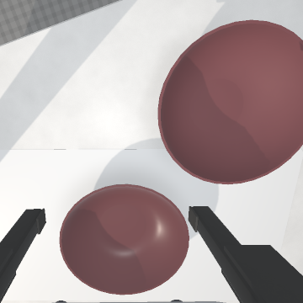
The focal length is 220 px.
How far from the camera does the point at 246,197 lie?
13.98 inches

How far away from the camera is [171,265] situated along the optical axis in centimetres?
32.4

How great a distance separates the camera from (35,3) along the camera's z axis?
94.4 centimetres

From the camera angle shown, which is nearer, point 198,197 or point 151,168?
point 151,168

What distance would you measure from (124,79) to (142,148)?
9.4cm

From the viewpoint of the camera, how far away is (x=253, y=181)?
34.9 centimetres

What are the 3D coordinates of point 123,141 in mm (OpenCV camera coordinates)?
(-39, -15, 301)

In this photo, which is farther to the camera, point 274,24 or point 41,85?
point 41,85

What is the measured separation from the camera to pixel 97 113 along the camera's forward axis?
28.5cm

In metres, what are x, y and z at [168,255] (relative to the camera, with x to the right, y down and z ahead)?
(0.023, 0.149, 0.330)

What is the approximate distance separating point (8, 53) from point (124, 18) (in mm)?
148

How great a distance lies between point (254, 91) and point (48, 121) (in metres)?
0.266

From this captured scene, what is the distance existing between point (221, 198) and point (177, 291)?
181mm

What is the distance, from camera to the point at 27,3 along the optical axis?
0.939 meters

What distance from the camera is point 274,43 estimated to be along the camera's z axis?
261mm

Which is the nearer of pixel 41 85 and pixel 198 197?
pixel 41 85

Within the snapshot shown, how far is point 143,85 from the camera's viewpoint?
28.6 centimetres
